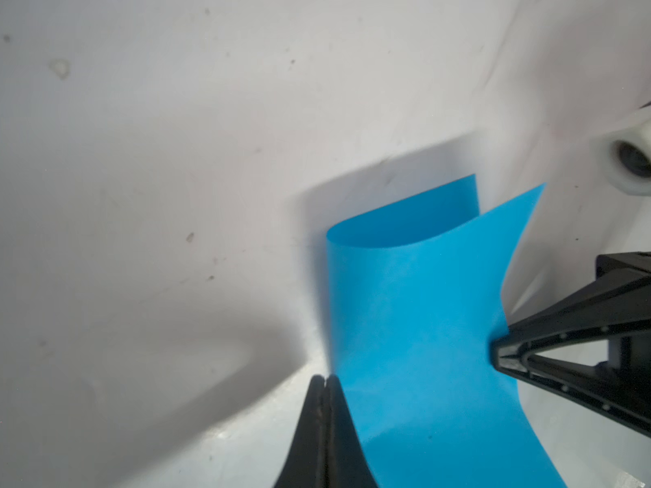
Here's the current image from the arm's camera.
Give the depth of the point at (155, 50) relative to the camera. Measure in m. Format: JSON -> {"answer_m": 0.077}
Which object has the greater depth, the point at (175, 286) or the point at (416, 168)? Format: JSON -> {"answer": "point at (416, 168)"}
Next: the point at (55, 230) or the point at (431, 203), which is closer to the camera? Format: JSON -> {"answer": "point at (55, 230)"}
Where along the depth axis is the point at (435, 108), counting from the camera (m)? Format: JSON -> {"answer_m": 0.118}
